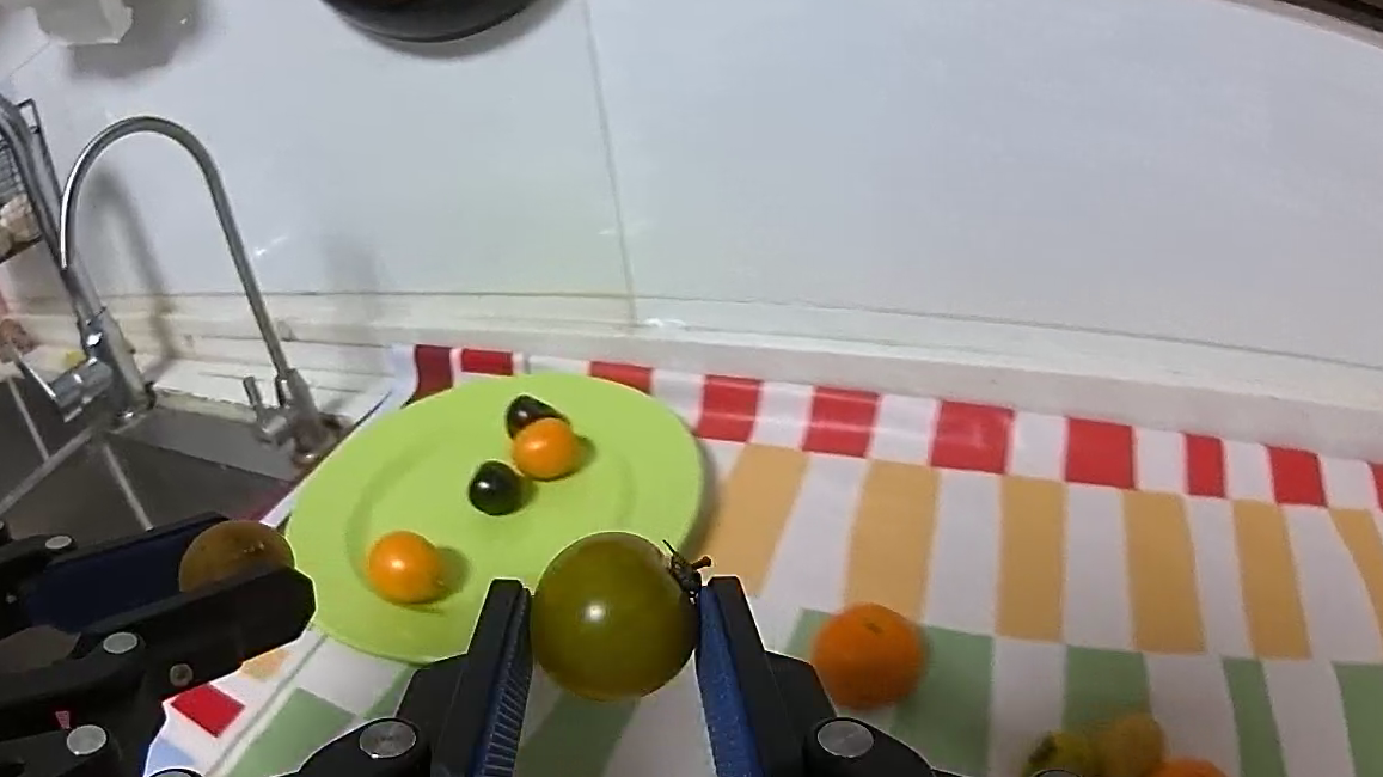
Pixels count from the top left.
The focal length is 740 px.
**Panning a tight window horizontally from the orange fruit @ (870, 655) toward the yellow-green fruit @ (1112, 751): is that a pan to the right or left?**
right

**Along the image's horizontal, which way should someone push the yellow-green fruit @ (1112, 751) to move it toward the green tomato @ (614, 612), right or left?**
left

**To shift the view from the green tomato @ (614, 612) toward the orange fruit @ (870, 655), should the camera pan right or left?**
right

